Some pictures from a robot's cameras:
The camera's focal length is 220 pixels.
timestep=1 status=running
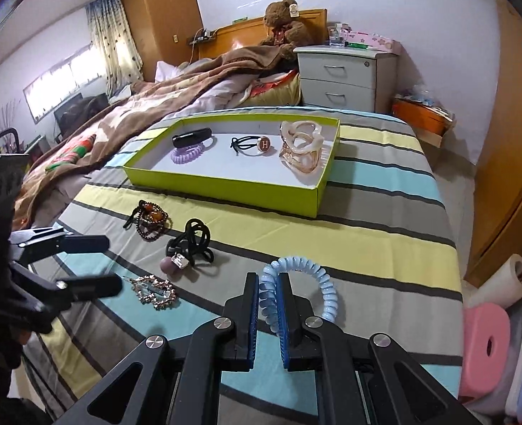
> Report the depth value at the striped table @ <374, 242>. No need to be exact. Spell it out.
sixteen centimetres
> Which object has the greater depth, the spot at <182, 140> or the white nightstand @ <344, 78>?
the white nightstand @ <344, 78>
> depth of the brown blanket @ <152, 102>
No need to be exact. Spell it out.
ninety-nine centimetres
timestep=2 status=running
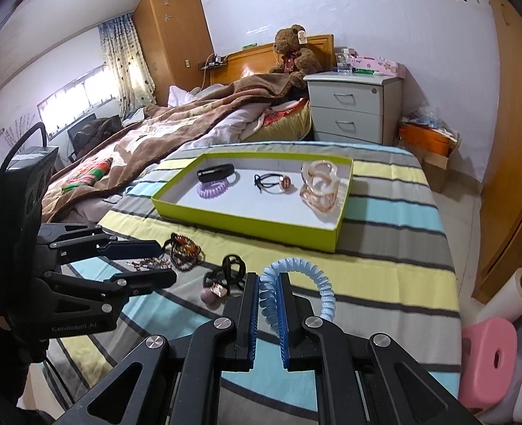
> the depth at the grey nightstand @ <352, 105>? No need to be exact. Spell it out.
eighty-six centimetres
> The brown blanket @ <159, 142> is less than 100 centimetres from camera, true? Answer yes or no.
yes
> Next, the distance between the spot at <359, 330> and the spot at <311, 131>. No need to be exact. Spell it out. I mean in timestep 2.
one hundred thirteen centimetres
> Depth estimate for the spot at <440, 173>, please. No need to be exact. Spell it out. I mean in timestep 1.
ninety-one centimetres
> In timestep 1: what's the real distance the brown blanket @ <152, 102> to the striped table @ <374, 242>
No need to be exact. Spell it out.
one hundred twenty-four centimetres
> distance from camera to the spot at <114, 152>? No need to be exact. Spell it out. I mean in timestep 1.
fifty-nine centimetres
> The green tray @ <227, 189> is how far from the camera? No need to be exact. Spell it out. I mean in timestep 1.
twenty-one centimetres
